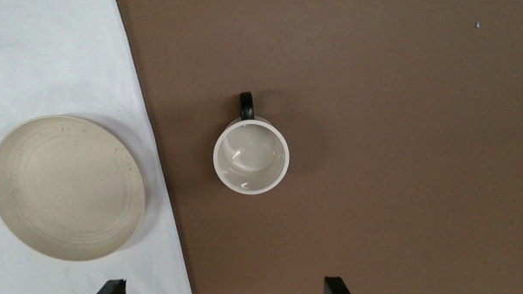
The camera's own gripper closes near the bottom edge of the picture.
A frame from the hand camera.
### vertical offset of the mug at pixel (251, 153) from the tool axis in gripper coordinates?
Up: 0.032m

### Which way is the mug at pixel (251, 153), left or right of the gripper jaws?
right

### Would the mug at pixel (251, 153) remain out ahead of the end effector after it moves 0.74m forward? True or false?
False

